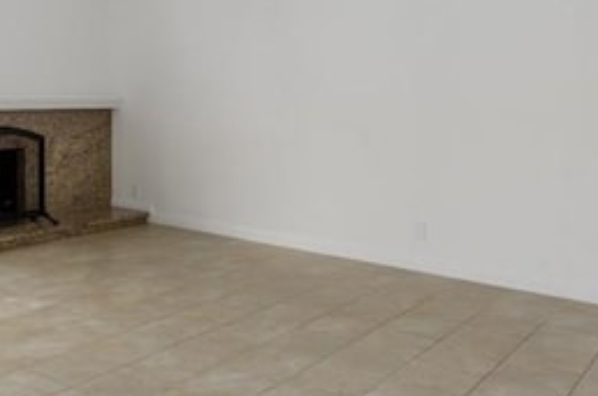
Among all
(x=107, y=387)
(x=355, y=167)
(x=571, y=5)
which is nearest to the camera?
(x=107, y=387)

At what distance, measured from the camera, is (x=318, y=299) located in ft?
14.3

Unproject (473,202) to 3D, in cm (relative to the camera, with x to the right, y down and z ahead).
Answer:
(112, 0, 487)

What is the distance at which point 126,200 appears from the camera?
6.82 metres

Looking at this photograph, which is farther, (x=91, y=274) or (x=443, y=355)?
(x=91, y=274)

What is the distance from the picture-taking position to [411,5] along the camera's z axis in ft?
16.1

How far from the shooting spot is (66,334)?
11.7 ft

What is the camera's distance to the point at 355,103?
5.25 meters

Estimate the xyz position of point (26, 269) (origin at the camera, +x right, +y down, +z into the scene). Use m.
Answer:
(-1.95, 0.51, 4.76)

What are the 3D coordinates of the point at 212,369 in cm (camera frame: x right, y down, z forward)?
(-42, 77, 324)

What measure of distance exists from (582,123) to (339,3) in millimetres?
1868

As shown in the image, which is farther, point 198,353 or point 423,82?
point 423,82

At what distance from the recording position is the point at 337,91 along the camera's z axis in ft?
17.4

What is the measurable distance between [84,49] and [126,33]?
0.45 meters

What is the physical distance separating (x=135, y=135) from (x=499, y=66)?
3511 millimetres

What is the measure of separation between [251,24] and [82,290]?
2.67 m

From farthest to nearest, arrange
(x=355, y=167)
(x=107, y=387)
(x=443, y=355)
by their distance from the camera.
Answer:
(x=355, y=167) > (x=443, y=355) > (x=107, y=387)

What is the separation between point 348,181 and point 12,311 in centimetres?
262

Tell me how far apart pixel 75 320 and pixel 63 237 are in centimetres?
216

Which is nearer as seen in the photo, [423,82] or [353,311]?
[353,311]

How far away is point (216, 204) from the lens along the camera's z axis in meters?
6.17

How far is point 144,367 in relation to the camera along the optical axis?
322cm

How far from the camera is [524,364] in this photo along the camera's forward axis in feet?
11.6
